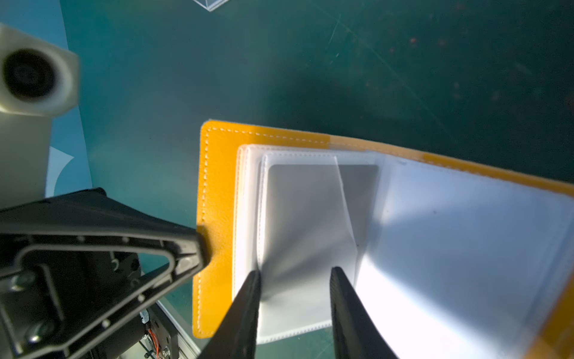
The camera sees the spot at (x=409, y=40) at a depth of 89 millimeters.
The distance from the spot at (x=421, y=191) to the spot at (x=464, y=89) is 42 millimeters.
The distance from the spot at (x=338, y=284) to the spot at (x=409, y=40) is 102 millimeters.
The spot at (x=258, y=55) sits 138 millimeters from the camera.
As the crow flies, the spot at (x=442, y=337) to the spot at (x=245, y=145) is 124 millimeters.
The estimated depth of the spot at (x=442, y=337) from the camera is 95 millimeters.
